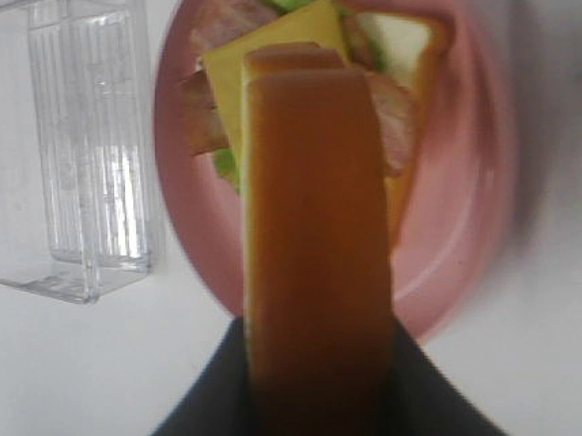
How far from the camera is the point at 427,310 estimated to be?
0.290 metres

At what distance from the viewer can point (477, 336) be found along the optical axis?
300 millimetres

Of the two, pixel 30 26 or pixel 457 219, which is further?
pixel 30 26

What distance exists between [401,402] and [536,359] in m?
0.218

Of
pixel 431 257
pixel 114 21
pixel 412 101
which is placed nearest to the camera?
pixel 412 101

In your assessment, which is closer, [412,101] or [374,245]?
[374,245]

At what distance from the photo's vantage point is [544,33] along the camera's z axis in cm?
26.5

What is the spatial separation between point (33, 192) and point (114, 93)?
12.9 cm

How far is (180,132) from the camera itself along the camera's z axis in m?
0.377

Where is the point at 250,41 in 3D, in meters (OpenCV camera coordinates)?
(-0.018, -0.081, 0.310)

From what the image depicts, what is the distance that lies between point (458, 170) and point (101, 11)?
0.268 m

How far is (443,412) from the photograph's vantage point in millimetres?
85

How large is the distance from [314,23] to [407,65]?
0.142ft

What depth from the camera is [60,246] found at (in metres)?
0.509

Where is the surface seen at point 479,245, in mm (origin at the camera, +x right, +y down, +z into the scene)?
(74, 11, 266)

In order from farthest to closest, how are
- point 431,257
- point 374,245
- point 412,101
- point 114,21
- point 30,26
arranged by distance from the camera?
1. point 30,26
2. point 114,21
3. point 431,257
4. point 412,101
5. point 374,245

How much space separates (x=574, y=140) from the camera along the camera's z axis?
0.863 feet

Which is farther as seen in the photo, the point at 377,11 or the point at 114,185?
the point at 114,185

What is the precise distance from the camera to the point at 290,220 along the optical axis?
3.38 inches

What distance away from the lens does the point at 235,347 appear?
10.4 centimetres

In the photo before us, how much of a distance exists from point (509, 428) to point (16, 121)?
412 millimetres

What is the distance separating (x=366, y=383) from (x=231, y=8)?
26.2cm

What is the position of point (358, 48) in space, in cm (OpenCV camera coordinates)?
(2.8, -7.1, 27.9)
